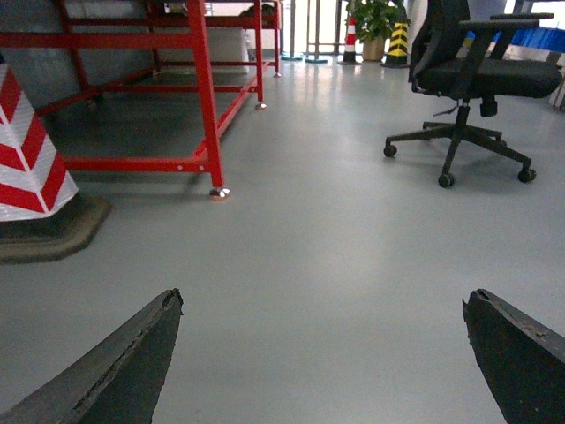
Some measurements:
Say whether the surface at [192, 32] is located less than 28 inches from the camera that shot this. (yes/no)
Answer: No.
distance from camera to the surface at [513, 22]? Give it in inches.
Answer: 46.4
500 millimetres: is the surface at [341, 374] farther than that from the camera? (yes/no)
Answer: Yes.
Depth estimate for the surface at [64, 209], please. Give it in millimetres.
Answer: 1123
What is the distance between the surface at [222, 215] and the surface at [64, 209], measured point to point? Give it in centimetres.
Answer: 49.7
